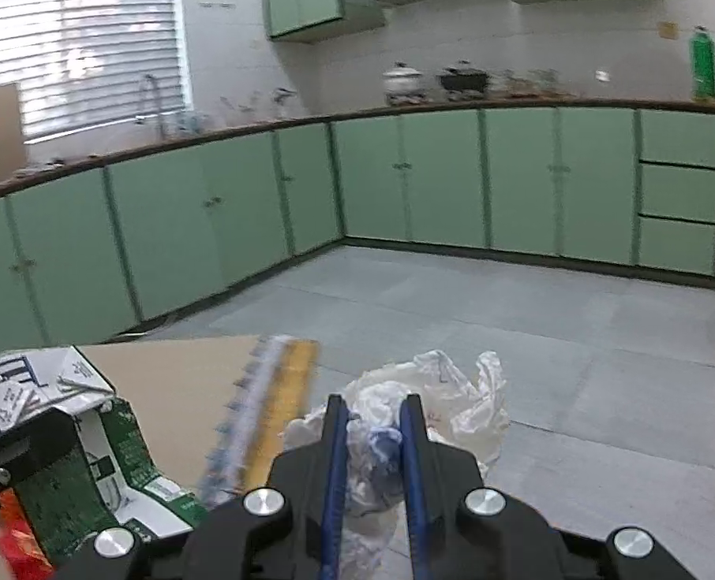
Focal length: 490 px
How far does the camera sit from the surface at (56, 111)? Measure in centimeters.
188.1 centimeters, roughly.

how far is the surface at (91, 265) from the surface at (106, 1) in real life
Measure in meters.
Looks like 1.433 meters.

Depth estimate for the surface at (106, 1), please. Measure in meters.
Close to 1.922 meters.

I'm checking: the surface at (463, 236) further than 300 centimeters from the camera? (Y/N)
N.

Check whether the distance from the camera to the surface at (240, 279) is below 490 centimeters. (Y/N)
Y.

